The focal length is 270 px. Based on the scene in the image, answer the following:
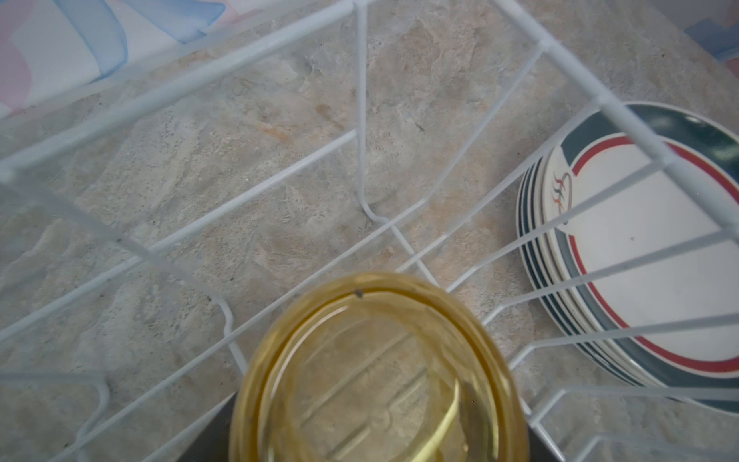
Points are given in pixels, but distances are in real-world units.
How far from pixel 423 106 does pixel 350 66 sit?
0.237 feet

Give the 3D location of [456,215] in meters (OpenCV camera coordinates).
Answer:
(0.064, -0.010, 0.203)

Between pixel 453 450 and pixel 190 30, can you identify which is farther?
pixel 190 30

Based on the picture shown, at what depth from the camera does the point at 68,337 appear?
0.494 ft

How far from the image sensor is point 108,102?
0.664ft

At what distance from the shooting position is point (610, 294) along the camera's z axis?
0.532 feet

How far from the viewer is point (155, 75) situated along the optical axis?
0.705 ft

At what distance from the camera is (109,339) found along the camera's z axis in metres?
0.15

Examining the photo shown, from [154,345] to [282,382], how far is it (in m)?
0.14

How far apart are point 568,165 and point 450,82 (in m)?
0.12

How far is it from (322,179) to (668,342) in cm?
22.9

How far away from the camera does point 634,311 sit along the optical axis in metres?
0.16

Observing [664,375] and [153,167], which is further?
[153,167]

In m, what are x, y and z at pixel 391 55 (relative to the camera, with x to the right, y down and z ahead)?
(0.019, -0.147, 0.247)

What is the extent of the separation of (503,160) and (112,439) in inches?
12.12

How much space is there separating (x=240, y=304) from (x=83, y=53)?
0.776 ft

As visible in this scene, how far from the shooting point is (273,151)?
0.20 metres

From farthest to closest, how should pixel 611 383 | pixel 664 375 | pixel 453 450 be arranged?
pixel 611 383
pixel 664 375
pixel 453 450

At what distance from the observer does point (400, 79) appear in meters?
0.24

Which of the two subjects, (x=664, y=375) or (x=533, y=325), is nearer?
(x=664, y=375)

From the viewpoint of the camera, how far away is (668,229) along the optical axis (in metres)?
0.18

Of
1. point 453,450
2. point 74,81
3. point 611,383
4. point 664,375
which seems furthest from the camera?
point 74,81

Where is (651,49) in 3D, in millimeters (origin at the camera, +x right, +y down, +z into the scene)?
(276, -166, 283)
